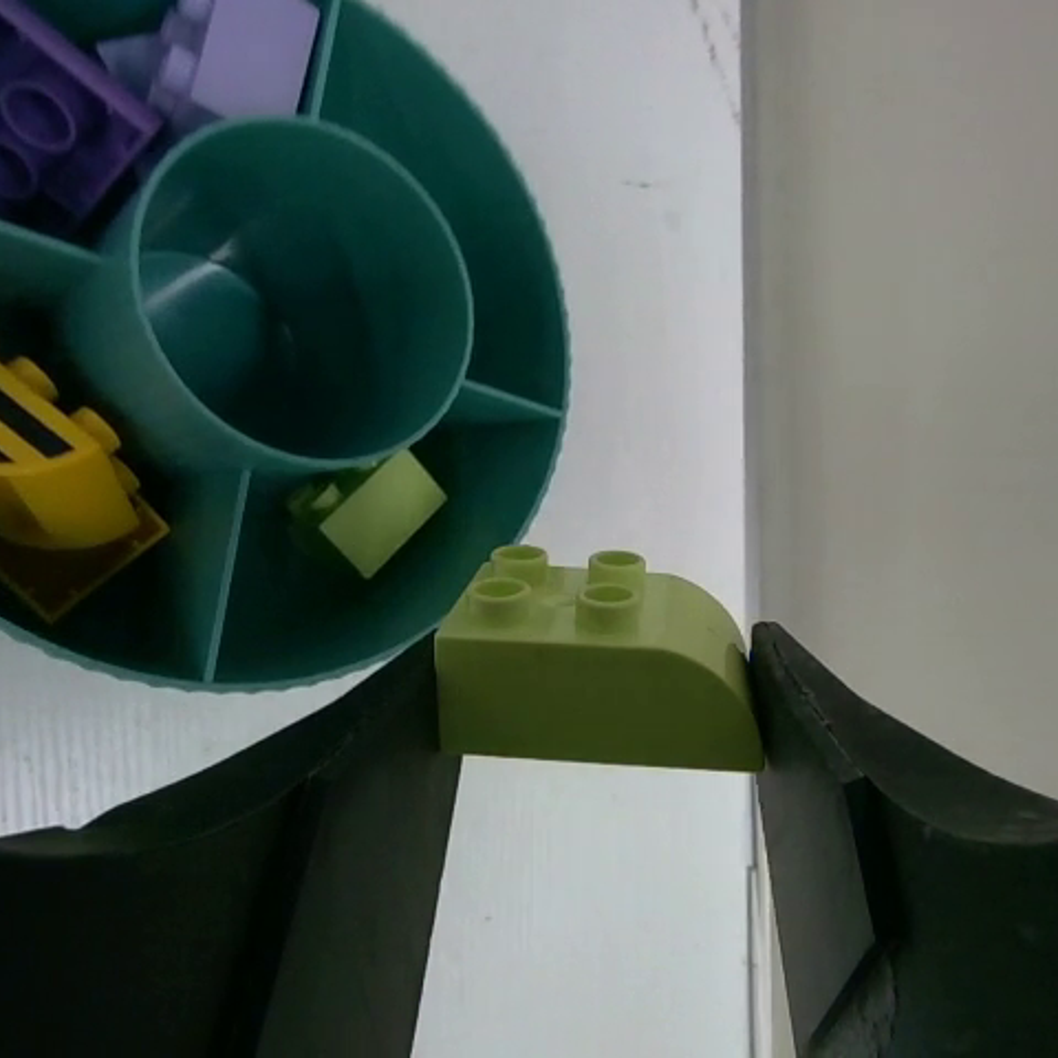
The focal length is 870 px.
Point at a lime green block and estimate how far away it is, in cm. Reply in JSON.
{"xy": [607, 662], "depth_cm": 12.0}
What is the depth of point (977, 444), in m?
0.36
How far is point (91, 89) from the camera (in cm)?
16.0
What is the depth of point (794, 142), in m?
0.43
